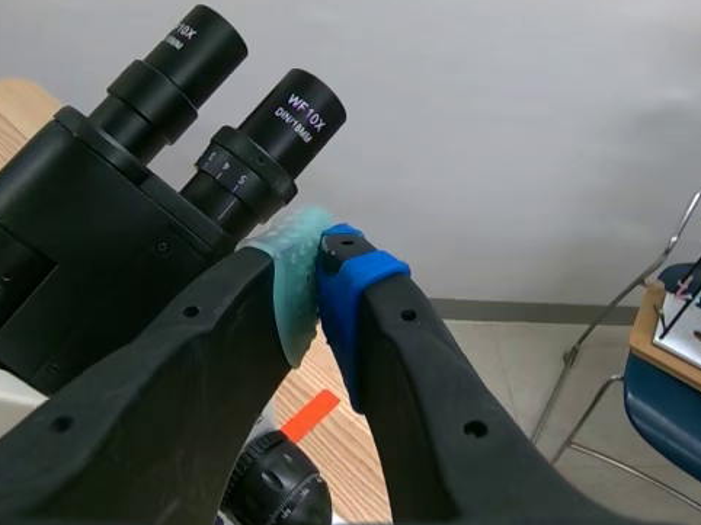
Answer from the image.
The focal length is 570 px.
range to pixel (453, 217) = 1.32 metres
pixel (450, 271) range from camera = 1.46 metres
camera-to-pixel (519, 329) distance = 1.62 metres
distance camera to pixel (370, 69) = 1.04 metres
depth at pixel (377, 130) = 1.14 metres
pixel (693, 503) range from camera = 1.28 metres
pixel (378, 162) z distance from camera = 1.20 metres
